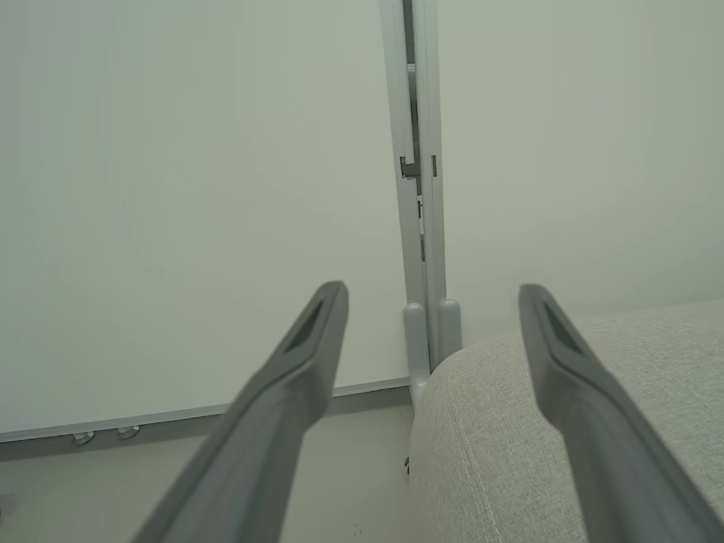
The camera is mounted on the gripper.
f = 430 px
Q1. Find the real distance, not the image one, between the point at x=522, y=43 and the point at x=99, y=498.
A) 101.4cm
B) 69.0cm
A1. A

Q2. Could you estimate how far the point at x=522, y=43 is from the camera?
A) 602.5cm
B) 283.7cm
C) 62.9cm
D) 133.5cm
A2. C

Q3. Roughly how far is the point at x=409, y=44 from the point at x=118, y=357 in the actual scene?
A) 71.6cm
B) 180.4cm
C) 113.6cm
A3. A

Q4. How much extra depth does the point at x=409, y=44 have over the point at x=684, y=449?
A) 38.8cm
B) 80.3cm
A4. A

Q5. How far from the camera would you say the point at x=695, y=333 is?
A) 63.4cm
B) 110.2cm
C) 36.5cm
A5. C

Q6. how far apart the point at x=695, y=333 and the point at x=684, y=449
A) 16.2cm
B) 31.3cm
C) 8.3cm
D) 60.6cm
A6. A

